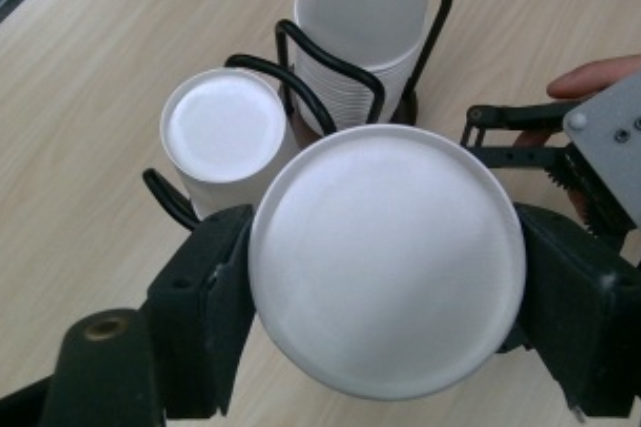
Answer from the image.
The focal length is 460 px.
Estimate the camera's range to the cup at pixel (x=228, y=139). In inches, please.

7.7 in

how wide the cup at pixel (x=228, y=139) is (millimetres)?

51 mm

